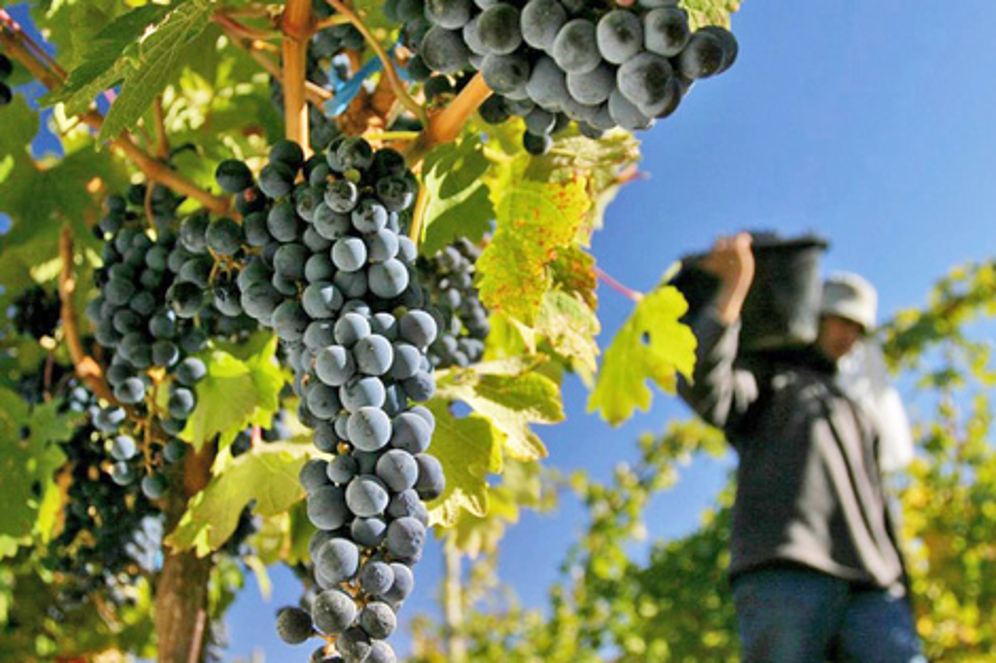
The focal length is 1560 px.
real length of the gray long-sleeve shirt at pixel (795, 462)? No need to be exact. In real life, the gray long-sleeve shirt at pixel (795, 462) is about 0.7 m long.
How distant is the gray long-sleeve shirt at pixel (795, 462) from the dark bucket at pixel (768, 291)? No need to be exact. The estimated distance from the gray long-sleeve shirt at pixel (795, 462) to the dark bucket at pixel (768, 291) is 1.0 m.
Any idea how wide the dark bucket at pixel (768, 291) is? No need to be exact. Side to side, the width of the dark bucket at pixel (768, 291) is about 0.4 m.
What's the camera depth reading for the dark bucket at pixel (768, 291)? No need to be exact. Along the camera's viewing axis, the dark bucket at pixel (768, 291) is 4.4 m out.
